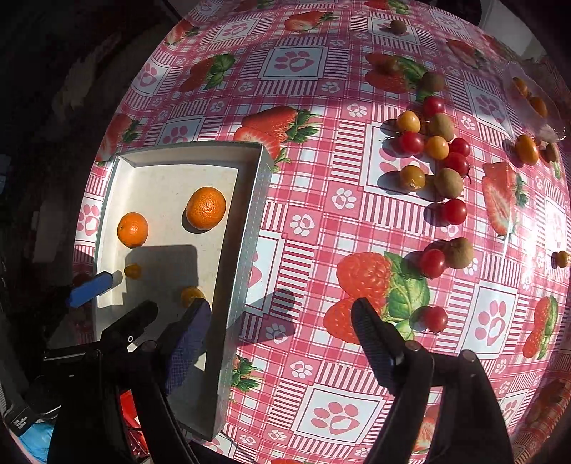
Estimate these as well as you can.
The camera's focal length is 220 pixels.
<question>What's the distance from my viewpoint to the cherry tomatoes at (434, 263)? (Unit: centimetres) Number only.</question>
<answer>13.6</answer>
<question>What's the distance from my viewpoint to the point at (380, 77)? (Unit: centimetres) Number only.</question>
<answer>17.2</answer>
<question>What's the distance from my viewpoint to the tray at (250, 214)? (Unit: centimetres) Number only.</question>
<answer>16.2</answer>
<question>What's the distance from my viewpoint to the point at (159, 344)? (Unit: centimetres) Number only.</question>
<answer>7.3</answer>
